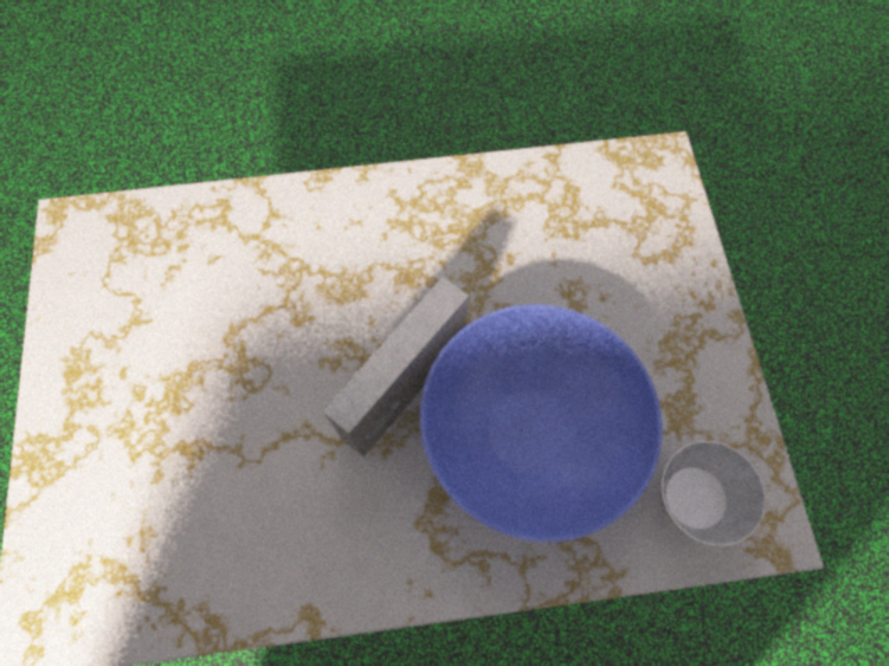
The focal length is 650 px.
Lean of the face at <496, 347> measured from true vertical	45 deg
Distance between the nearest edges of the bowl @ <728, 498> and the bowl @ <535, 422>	19mm
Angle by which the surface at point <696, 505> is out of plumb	90 deg
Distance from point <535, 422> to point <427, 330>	169mm
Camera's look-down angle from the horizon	69 deg
